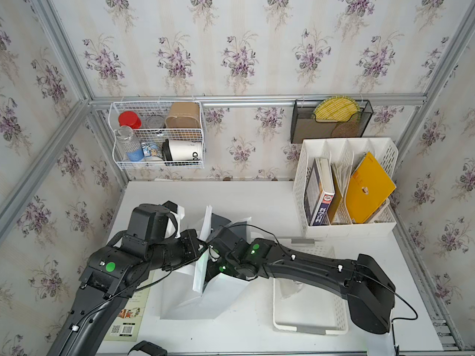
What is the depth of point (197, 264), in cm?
61.5
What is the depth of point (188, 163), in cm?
96.3
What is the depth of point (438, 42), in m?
0.846
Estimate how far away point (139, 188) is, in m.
1.232
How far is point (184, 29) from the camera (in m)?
0.821
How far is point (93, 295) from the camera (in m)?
0.409
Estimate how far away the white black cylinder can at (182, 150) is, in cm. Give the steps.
Edges: (161, 150), (202, 150)
True size ≈ 13.7 cm
Size in the image = 202 − 161 = 41 px
Focal length ≈ 270 px
Distance = focal length × true size / size in the image = 270 × 13.7 / 41 = 90.2 cm
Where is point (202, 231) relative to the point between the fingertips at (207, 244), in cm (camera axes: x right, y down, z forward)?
-1.5, -3.3, 0.5
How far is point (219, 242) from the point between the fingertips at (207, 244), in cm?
4.8
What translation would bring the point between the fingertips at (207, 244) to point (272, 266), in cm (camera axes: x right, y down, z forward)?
14.9, 3.0, -10.1
